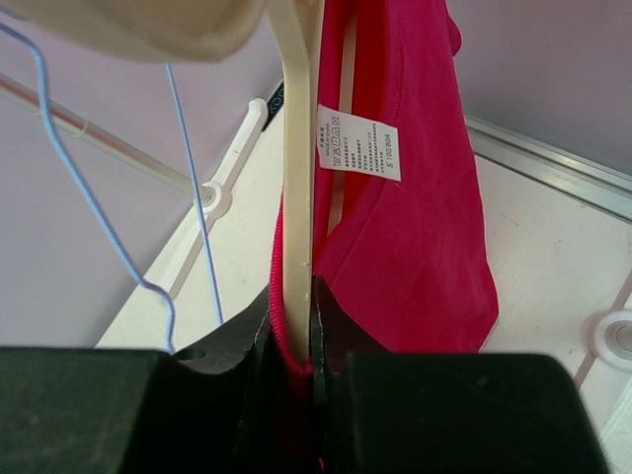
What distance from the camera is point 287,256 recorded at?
102 mm

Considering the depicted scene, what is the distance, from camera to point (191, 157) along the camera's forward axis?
2.066 ft

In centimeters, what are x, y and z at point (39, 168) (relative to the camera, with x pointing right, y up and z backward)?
(-35.3, 9.5, -48.8)

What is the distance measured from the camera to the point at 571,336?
40.5cm

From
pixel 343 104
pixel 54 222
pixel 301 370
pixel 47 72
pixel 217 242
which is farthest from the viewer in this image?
pixel 217 242

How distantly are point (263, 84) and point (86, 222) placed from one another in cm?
36.0

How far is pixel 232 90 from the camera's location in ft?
2.059

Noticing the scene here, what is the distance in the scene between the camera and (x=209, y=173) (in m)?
0.679

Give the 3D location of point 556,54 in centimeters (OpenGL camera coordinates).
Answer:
(23.3, 18.2, -37.1)

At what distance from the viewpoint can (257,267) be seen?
59.2cm

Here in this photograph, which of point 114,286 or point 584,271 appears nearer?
point 584,271

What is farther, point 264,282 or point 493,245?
point 264,282

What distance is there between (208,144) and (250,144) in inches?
2.71

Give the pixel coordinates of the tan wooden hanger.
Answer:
(296, 188)

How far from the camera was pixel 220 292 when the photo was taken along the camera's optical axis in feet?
1.994

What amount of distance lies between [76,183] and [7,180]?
0.253 feet

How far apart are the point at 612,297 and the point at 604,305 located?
0.011 m

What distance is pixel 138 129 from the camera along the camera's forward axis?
1.818ft

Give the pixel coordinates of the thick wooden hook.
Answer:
[148, 25]

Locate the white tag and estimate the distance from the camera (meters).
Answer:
[357, 141], 0.155 meters
